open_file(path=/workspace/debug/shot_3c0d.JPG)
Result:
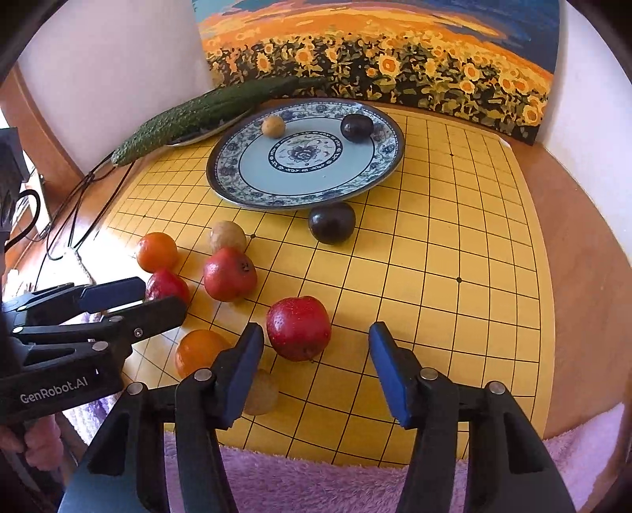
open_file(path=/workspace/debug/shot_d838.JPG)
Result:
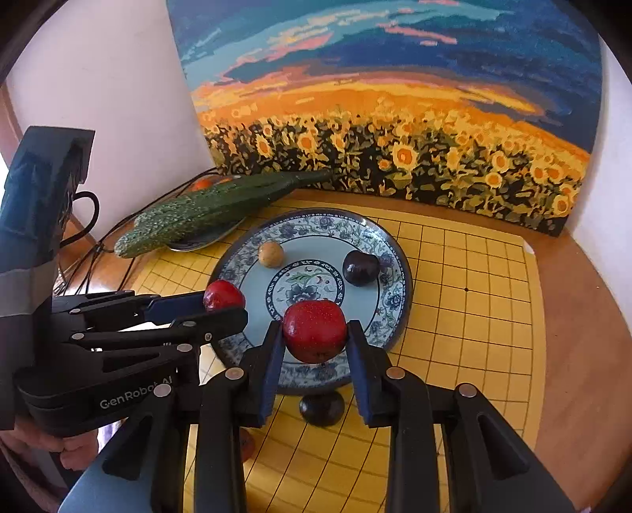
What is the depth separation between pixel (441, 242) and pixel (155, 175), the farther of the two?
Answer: Around 136 millimetres
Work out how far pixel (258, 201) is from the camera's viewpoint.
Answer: Around 240 millimetres
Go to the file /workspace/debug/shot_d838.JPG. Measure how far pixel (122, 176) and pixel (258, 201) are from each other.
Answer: Around 329 millimetres
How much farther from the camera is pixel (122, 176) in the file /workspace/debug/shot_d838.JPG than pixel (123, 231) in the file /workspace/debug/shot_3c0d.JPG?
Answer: 122 millimetres
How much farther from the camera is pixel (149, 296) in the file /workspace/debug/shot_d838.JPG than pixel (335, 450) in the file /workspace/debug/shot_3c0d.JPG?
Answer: 41 millimetres
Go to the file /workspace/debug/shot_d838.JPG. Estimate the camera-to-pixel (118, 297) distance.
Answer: Around 127 millimetres
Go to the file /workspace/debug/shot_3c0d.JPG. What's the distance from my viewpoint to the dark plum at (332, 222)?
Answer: Around 141 millimetres
